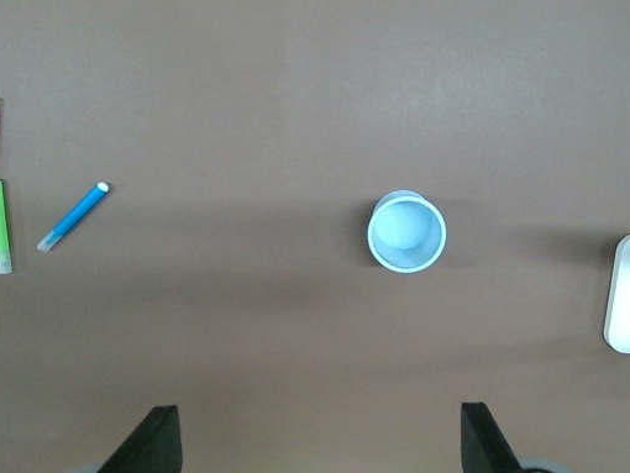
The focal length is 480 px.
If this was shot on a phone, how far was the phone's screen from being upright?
78 deg
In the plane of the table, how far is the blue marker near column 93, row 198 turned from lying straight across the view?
43 deg
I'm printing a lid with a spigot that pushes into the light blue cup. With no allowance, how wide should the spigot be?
8.2 centimetres
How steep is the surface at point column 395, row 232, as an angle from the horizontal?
1 deg
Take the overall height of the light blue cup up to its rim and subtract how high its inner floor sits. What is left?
9.0 centimetres
